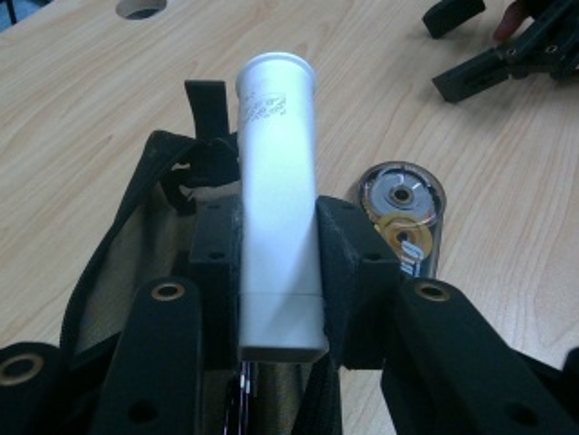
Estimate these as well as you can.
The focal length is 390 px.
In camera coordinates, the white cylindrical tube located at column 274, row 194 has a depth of 10.7 cm.
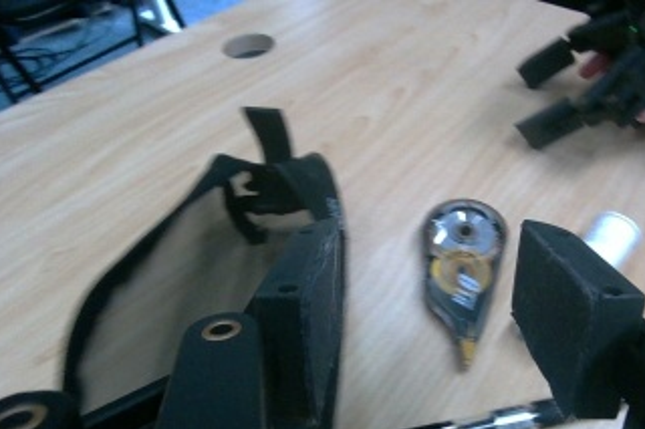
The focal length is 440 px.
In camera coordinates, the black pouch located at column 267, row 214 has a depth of 24.8 cm.
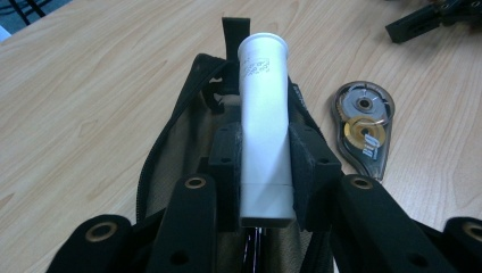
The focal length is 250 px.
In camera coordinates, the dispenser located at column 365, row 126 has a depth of 19.5 cm.
